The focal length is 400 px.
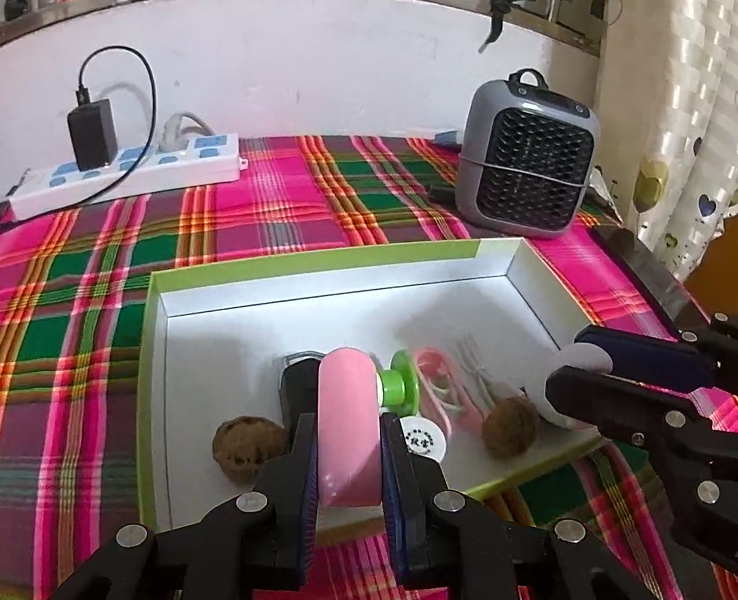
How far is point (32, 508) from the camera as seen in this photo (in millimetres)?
115

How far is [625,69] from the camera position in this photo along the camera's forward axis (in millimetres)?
370

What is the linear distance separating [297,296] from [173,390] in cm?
9.3

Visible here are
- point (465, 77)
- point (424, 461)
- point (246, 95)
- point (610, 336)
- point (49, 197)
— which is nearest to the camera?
point (424, 461)

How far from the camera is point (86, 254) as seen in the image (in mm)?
254

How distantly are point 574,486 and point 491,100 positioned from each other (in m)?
0.271

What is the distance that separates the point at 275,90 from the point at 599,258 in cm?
40.7

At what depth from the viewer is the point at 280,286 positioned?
0.226 m

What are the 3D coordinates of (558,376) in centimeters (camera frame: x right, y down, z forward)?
(6.4, 2.5, 12.0)

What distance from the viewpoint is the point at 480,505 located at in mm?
75

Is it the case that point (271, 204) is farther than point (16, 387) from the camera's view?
Yes

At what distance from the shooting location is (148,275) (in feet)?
0.792

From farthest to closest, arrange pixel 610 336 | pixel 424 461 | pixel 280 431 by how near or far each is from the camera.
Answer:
pixel 280 431 > pixel 610 336 > pixel 424 461

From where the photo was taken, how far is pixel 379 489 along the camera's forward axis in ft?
0.322

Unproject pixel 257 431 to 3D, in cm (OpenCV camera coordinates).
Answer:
(-4.4, 5.2, 14.5)

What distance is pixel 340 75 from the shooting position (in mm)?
431

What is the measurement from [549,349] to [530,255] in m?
0.066

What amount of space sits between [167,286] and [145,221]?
0.136 m

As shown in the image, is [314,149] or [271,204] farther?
[314,149]

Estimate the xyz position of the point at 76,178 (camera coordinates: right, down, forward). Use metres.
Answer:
(-0.286, -0.127, 0.298)

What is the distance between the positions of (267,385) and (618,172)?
1.725 ft

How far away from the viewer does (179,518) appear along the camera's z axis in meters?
0.132

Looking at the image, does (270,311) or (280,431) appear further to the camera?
(270,311)
